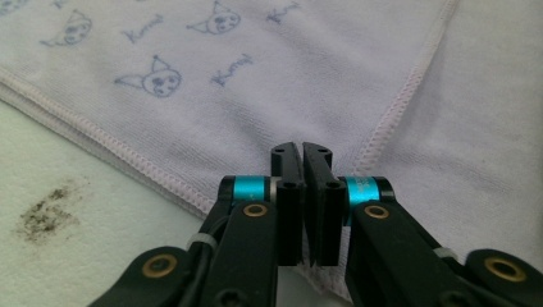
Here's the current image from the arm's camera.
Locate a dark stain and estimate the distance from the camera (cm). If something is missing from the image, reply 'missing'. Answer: x=49, y=211, 11 centimeters
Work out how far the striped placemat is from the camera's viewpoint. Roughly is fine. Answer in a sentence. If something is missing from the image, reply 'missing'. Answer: missing
